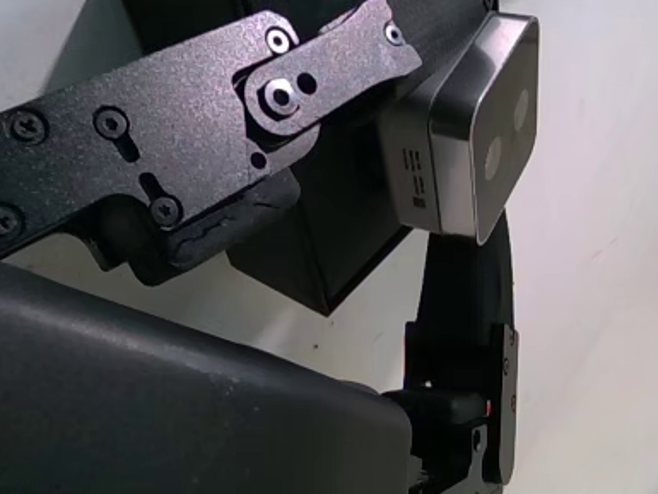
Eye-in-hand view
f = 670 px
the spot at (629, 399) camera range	87.1 centimetres.
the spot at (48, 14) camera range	12.9 centimetres.
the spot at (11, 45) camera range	12.6 centimetres.
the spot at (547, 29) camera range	30.6 centimetres.
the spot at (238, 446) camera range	7.0 centimetres.
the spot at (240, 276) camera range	20.3 centimetres.
